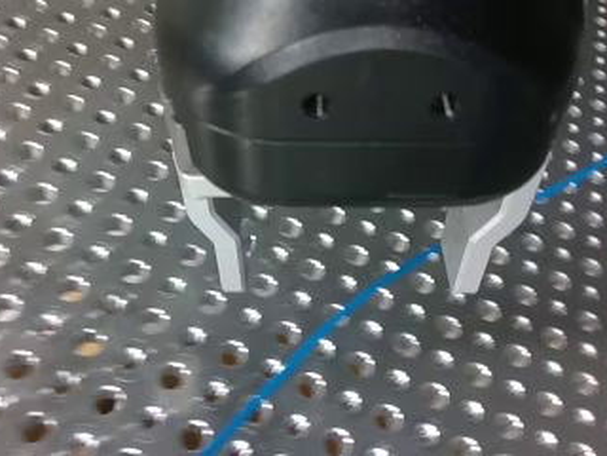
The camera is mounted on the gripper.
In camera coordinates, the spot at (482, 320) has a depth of 221 millimeters.
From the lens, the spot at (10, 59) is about 236 millimeters away.
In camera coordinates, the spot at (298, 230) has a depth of 223 millimeters.
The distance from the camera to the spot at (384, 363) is 201 millimeters.
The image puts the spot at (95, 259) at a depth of 196 millimeters.
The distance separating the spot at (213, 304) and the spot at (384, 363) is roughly 63 millimeters.
